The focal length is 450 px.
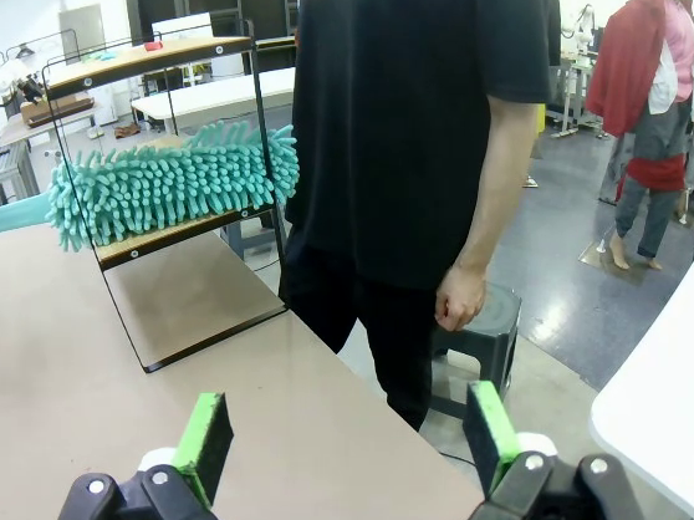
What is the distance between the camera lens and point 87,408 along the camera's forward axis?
17.35 inches

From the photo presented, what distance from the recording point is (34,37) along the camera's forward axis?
4.323 meters

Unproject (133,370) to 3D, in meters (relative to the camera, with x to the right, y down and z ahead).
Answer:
(-0.262, 0.135, 0.498)

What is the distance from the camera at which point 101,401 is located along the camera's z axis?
17.80 inches

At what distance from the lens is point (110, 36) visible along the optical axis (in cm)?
519.9

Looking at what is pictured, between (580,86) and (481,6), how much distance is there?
443.4 cm

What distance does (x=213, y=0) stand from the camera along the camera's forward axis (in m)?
6.186

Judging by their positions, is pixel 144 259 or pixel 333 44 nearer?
pixel 333 44

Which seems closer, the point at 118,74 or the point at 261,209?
the point at 118,74

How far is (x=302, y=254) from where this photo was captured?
0.831 m

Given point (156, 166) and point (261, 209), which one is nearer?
point (156, 166)

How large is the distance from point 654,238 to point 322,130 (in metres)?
2.082

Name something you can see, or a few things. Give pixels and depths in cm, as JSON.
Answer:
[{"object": "shelf", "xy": [149, 61], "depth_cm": 35.4}]

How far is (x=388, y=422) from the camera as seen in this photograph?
0.430m

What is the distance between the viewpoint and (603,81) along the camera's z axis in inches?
70.53

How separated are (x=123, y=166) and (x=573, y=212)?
9.275ft

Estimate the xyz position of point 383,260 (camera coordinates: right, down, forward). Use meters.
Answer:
(0.056, 0.001, 0.681)

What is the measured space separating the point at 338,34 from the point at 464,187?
27.8 cm
